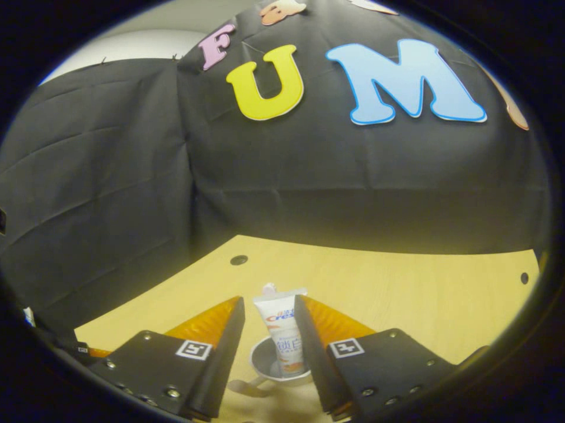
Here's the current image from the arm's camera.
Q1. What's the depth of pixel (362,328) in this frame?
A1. 0.082 m

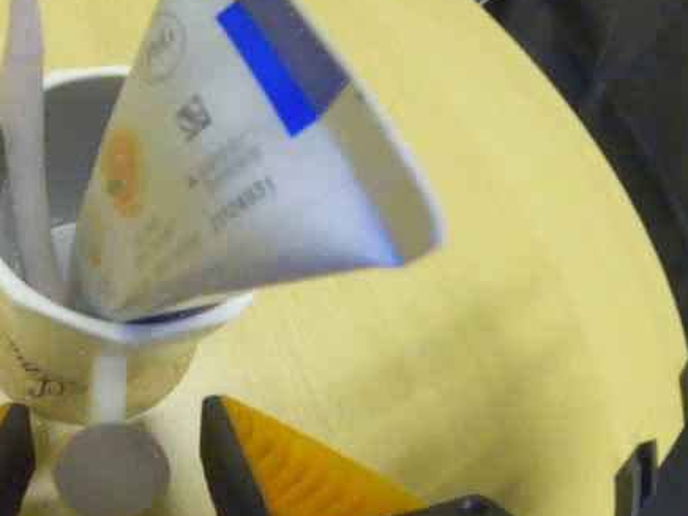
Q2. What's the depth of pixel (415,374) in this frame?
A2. 0.281 m

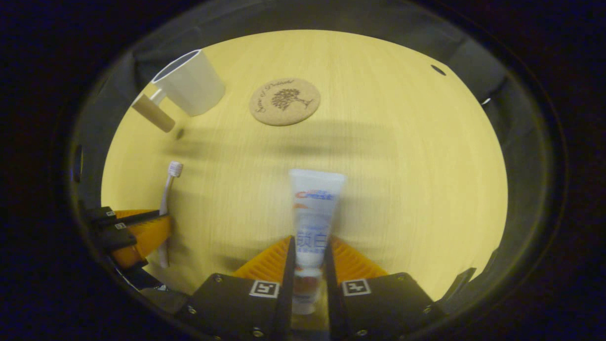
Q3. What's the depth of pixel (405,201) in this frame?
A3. 0.135 m

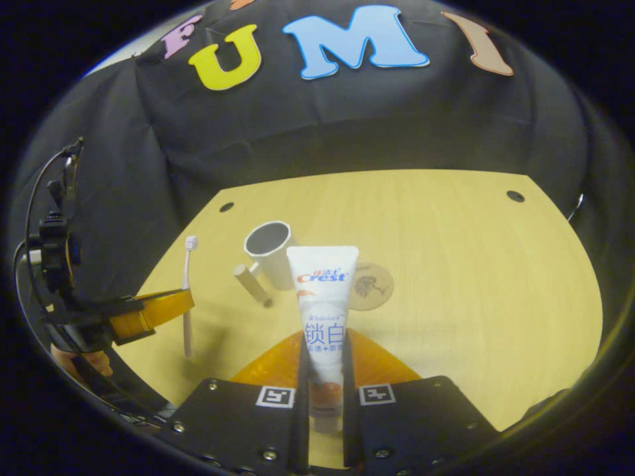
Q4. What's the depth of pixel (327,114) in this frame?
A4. 0.497 m

